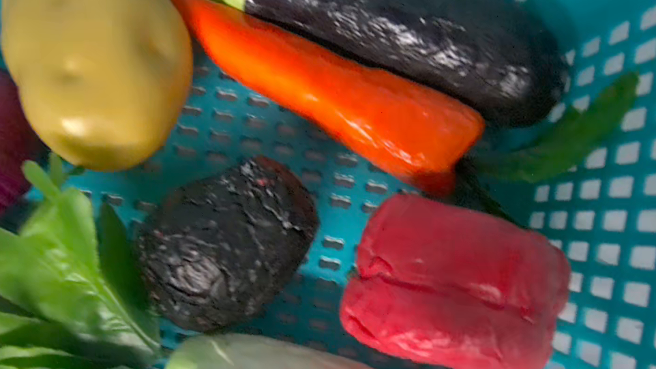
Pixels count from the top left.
1. Compared to the food located at <221, 249>, is the eggplant located at <406, 30> more to the left or to the right in this photo?
[A] left [B] right
B
2. The food located at <221, 249> wider than 0.1 metres?
[A] Yes [B] No
B
3. Which vertical direction in the frame gets the food located at <221, 249> over to the eggplant located at <406, 30>?
[A] down [B] up
B
